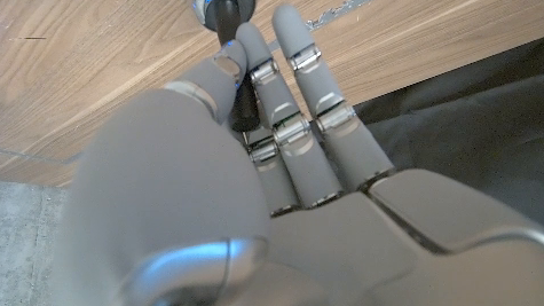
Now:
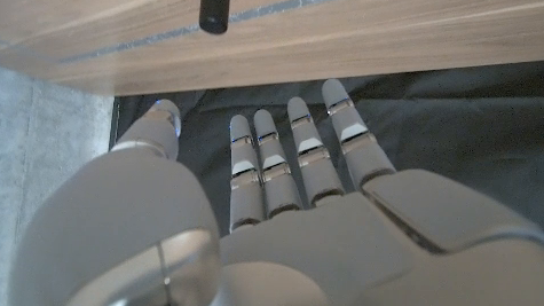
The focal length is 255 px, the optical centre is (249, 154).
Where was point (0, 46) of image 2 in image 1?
[11, 158]
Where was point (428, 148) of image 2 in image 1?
[444, 153]
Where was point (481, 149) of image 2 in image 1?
[498, 139]
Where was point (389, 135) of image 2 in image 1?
[400, 153]
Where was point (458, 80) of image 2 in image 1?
[447, 84]
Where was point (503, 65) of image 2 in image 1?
[484, 60]
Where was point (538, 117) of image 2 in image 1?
[541, 94]
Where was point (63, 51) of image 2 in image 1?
[70, 148]
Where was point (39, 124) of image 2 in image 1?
[47, 231]
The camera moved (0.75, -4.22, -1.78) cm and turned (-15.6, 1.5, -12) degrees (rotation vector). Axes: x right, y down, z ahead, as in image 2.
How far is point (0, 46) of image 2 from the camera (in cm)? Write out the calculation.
In image 1: (11, 158)
Lens distortion: small, but non-square pixels can throw off triangulation
Estimated depth ≈ 54.0 cm
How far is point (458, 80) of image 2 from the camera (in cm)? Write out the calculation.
In image 1: (447, 84)
Lens distortion: small, but non-square pixels can throw off triangulation
Estimated depth ≈ 45.6 cm
